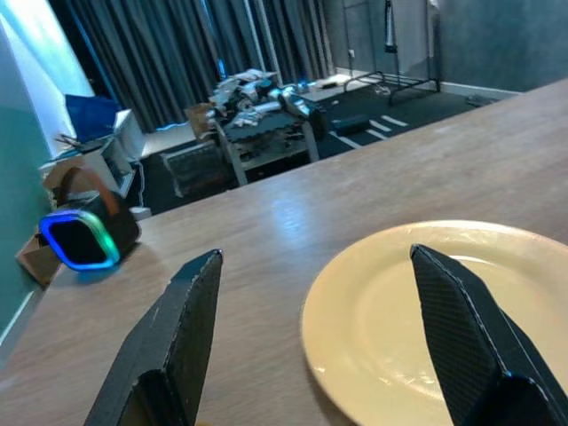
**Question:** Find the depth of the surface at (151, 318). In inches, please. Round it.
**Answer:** roughly 3 inches

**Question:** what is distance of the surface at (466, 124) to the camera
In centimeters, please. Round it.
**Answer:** roughly 57 centimeters

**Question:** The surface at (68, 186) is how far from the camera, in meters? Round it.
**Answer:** roughly 0.48 meters

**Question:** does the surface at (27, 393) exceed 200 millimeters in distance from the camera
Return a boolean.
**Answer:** true

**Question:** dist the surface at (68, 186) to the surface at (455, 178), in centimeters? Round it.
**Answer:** roughly 49 centimeters

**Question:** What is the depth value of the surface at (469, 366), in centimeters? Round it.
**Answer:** roughly 7 centimeters

